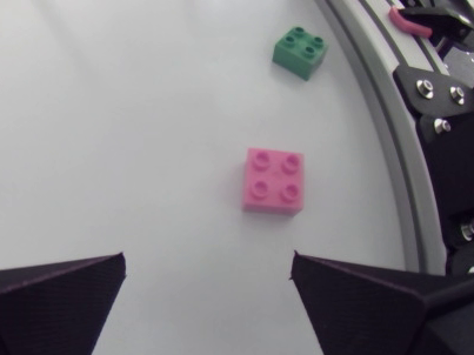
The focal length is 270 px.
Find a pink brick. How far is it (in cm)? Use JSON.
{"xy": [274, 180], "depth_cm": 13.5}
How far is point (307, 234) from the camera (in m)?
0.15
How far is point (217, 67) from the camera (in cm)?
18.3
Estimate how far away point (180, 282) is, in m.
0.14
